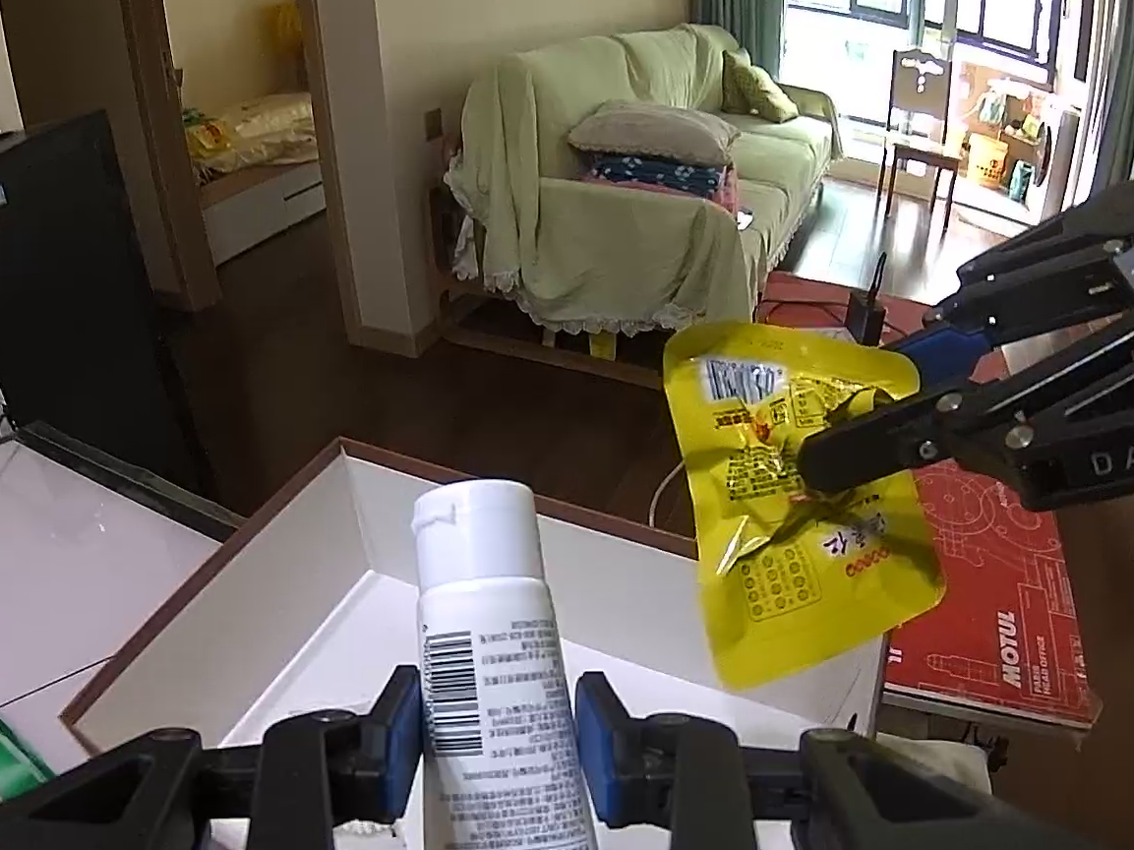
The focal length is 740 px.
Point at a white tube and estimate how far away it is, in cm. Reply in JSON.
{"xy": [507, 811], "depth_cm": 12.5}
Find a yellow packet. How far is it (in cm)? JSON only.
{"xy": [803, 576], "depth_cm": 20.0}
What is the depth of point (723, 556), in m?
0.206
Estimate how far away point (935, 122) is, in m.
3.146
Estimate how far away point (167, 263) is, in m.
2.549
